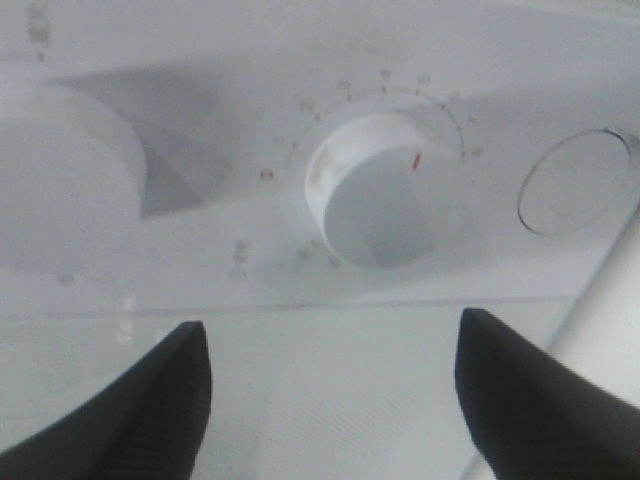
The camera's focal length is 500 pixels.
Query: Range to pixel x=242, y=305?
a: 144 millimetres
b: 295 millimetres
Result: a
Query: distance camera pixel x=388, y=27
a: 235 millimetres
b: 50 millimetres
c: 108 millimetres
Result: c
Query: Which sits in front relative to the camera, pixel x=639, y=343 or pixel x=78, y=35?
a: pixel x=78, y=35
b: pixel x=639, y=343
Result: a
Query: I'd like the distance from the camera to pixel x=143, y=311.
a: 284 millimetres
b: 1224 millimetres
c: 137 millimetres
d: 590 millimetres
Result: c
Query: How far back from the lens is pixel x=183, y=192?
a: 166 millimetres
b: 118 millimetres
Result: b
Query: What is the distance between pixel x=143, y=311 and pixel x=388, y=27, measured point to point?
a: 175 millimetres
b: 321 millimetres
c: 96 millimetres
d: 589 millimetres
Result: c
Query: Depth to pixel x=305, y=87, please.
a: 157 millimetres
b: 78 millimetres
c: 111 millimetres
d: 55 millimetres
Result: c
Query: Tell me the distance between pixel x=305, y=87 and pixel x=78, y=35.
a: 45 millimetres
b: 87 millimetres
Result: a
